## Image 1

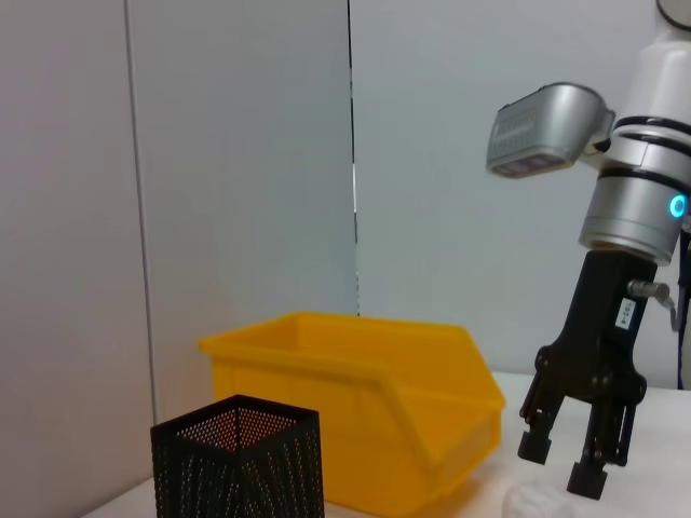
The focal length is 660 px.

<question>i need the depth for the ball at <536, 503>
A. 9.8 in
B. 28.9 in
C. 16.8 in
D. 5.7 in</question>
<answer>C. 16.8 in</answer>
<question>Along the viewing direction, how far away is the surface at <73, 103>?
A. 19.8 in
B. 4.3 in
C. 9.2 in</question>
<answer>A. 19.8 in</answer>
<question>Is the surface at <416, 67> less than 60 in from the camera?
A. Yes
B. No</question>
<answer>A. Yes</answer>
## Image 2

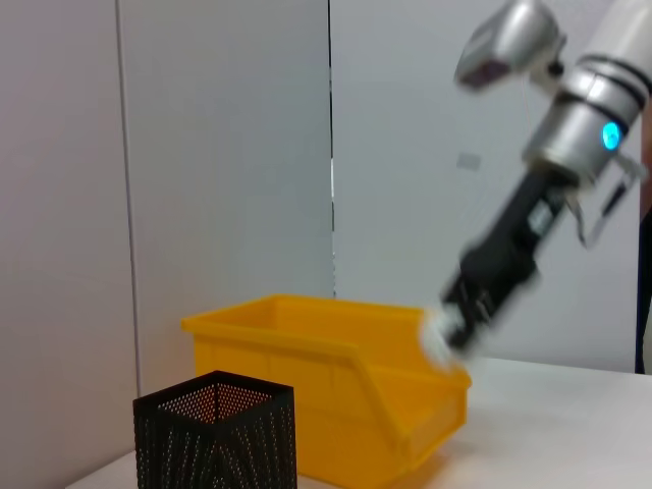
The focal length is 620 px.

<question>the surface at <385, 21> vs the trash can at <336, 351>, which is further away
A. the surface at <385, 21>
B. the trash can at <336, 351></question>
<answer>A. the surface at <385, 21></answer>
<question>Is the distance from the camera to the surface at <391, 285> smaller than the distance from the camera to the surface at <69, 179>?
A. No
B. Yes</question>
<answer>A. No</answer>
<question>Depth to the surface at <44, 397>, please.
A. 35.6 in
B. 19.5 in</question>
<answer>B. 19.5 in</answer>
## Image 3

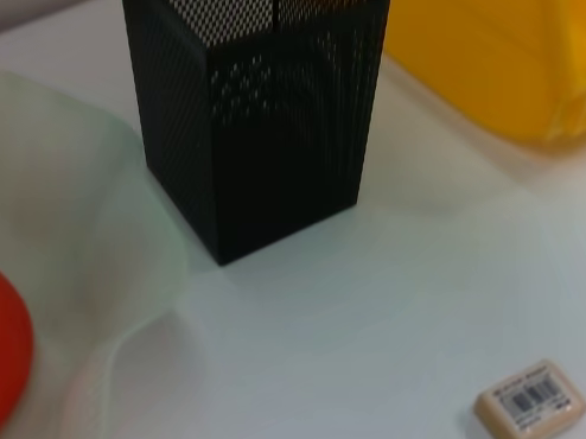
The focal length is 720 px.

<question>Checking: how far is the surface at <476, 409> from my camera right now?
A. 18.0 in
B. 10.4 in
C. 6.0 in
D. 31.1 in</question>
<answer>B. 10.4 in</answer>
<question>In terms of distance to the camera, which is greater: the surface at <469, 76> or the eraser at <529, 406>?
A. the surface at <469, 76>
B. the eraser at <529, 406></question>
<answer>A. the surface at <469, 76></answer>
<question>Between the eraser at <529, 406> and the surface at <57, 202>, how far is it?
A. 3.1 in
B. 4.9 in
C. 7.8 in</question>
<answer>C. 7.8 in</answer>
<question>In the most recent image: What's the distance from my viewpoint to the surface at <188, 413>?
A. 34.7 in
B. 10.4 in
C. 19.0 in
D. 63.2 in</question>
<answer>B. 10.4 in</answer>
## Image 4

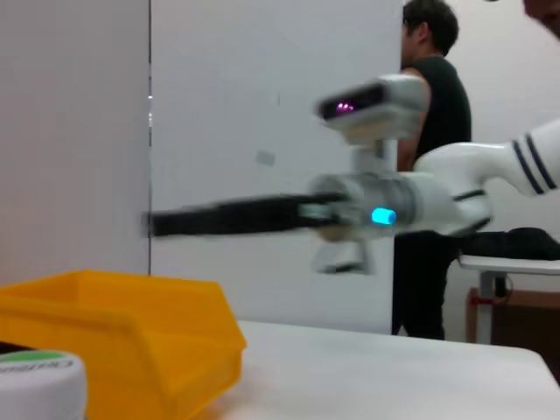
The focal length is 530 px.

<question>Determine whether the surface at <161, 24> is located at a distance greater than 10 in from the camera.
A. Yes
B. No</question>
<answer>A. Yes</answer>
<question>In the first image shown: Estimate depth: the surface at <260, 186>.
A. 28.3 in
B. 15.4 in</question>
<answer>A. 28.3 in</answer>
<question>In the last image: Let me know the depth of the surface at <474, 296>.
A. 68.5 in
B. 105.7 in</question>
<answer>B. 105.7 in</answer>
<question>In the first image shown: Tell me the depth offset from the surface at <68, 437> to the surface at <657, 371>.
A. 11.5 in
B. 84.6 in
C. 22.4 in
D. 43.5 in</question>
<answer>A. 11.5 in</answer>
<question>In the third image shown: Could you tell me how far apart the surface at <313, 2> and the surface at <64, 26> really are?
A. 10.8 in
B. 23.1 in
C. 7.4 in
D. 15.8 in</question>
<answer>C. 7.4 in</answer>
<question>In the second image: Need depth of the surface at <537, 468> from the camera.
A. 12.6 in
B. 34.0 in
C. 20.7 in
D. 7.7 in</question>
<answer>C. 20.7 in</answer>
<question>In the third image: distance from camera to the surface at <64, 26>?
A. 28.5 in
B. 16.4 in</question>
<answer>B. 16.4 in</answer>
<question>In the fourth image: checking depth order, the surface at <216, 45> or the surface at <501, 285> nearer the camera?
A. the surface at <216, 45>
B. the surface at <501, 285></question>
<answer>A. the surface at <216, 45></answer>
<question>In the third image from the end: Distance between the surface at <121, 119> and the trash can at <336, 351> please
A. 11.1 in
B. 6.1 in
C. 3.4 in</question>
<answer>A. 11.1 in</answer>
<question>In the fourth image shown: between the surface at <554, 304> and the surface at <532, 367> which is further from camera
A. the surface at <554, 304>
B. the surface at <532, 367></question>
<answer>A. the surface at <554, 304></answer>
